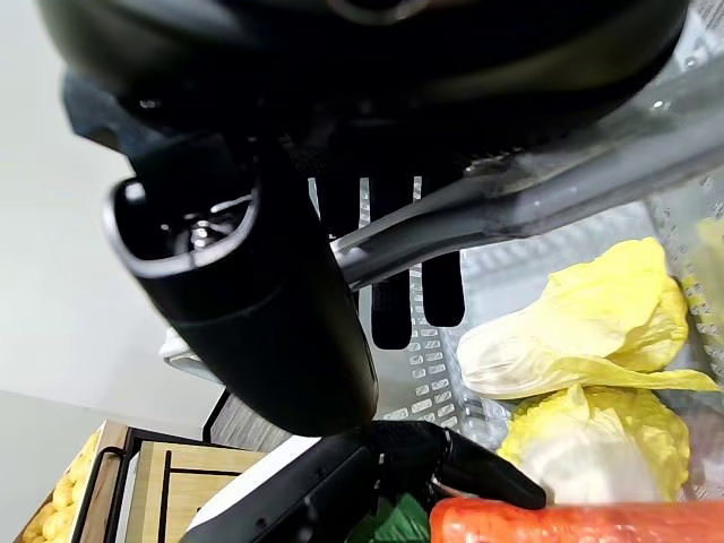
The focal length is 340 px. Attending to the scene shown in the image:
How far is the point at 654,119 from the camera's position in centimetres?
6.5

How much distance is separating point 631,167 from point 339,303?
61mm

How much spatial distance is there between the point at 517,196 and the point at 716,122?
0.119 feet

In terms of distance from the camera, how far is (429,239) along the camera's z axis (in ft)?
0.28

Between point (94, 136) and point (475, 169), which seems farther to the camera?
point (475, 169)

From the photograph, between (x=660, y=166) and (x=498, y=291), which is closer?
(x=660, y=166)

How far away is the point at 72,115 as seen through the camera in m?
0.05

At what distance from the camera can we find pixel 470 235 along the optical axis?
8.2 centimetres

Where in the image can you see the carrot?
(543, 522)

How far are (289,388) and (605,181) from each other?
2.89 inches

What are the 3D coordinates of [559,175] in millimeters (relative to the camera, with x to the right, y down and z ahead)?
(40, -22, 69)

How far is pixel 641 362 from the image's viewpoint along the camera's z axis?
0.677 feet

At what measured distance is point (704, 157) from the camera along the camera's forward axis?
0.205 ft

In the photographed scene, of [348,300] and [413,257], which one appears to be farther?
[413,257]

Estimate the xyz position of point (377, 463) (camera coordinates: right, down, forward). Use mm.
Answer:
(8, 87, 166)

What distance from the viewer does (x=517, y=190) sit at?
7.3 centimetres

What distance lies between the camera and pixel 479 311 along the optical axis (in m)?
0.35

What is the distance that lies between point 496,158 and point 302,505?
0.14 metres
